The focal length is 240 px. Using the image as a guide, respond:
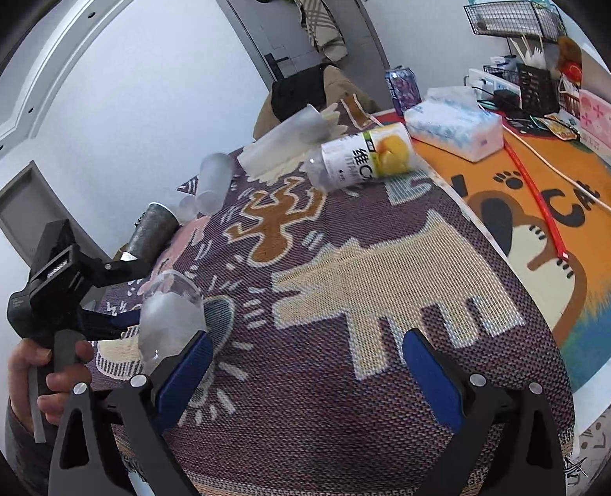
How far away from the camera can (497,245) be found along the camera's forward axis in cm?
15.1

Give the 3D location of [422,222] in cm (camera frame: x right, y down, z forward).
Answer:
(10.9, -2.5, 20.5)

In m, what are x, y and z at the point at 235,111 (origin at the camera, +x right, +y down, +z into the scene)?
(-0.525, -1.034, 1.542)

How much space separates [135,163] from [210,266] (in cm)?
211.2

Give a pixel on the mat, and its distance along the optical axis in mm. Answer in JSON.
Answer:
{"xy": [346, 267], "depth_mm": 209}

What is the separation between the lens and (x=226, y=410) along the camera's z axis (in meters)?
0.154

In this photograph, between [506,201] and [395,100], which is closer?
[506,201]

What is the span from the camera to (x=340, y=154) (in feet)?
0.854

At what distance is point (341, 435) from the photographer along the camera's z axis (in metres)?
0.114

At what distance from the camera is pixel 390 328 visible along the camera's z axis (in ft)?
0.505

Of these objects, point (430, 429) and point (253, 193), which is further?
point (253, 193)

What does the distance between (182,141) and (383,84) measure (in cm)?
162.7

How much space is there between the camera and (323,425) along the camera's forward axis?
123 millimetres

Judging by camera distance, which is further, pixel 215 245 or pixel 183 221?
pixel 183 221

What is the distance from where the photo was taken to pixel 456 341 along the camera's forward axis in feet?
0.410

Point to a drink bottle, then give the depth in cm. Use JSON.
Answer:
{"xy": [366, 154], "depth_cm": 25.1}

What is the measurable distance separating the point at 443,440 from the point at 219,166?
54.3cm

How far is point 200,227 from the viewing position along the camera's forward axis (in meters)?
0.422

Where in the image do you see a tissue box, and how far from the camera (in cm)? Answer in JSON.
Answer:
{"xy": [456, 126], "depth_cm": 23.7}

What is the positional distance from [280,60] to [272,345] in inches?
71.01
